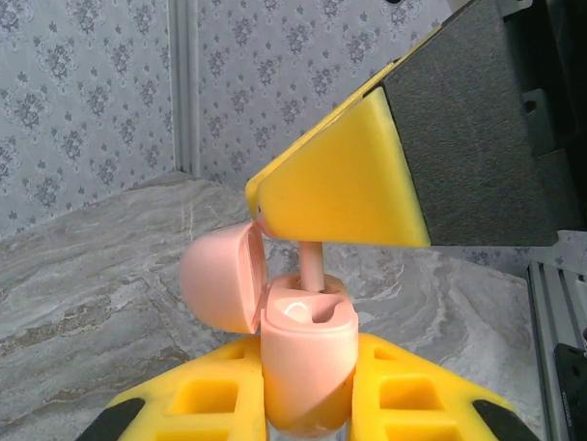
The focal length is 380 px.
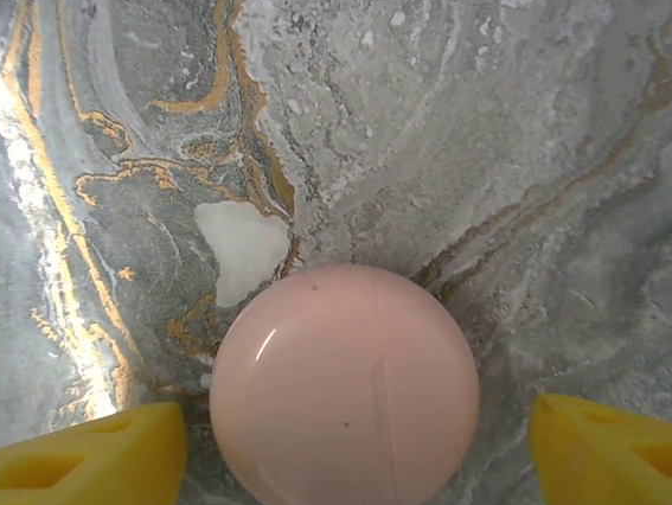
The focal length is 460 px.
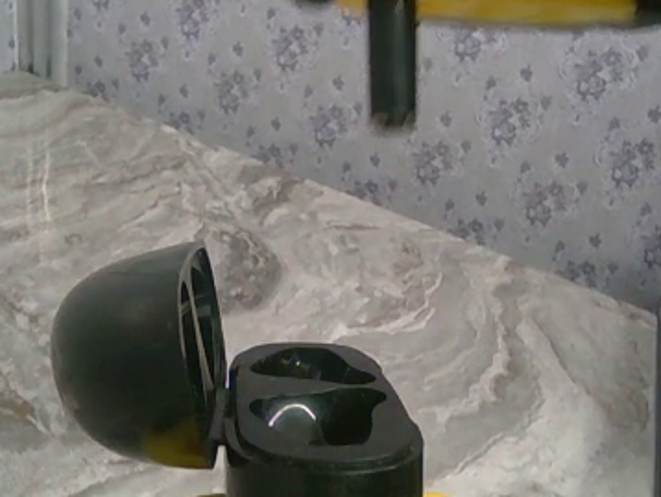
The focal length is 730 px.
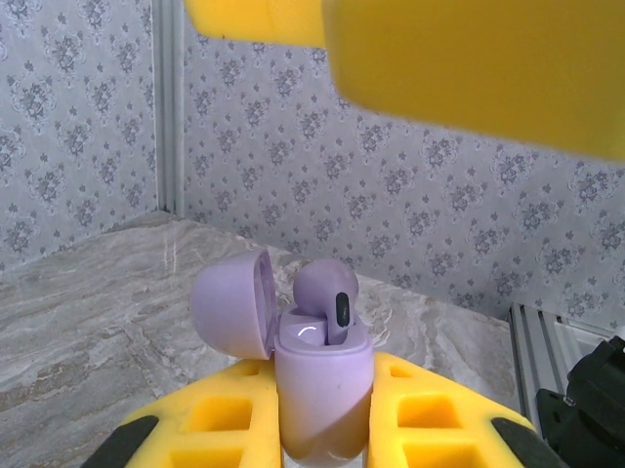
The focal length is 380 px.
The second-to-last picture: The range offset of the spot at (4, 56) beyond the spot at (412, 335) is 0.283 meters.
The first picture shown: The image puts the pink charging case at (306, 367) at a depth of 0.070 meters.
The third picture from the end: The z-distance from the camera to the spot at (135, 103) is 0.088 meters.
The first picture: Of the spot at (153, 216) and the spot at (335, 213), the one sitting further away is the spot at (153, 216).
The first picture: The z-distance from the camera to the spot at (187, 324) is 0.437 meters.
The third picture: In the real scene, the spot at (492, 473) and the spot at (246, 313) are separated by 0.199 meters, point to point.
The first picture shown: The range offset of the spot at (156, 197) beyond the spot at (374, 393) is 0.649 meters.
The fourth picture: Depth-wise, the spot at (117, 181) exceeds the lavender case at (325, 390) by 0.670 meters.
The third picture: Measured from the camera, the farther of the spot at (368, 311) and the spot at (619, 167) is the spot at (619, 167).
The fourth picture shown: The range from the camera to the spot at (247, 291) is 0.071 meters.
